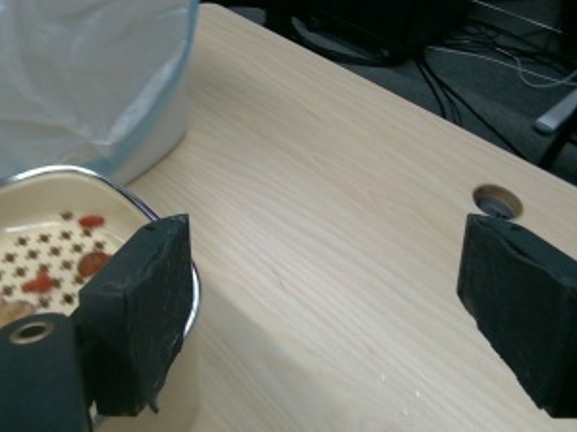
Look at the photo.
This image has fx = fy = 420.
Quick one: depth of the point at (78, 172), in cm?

Approximately 23.1 cm.

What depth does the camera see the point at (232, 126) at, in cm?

Roughly 47.2 cm.

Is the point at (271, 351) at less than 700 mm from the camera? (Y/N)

Y

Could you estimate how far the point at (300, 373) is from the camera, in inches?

It's roughly 11.5 in from the lens.

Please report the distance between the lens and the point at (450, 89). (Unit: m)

Maybe 1.738 m.

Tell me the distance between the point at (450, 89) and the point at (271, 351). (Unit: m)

About 1.710 m apart.

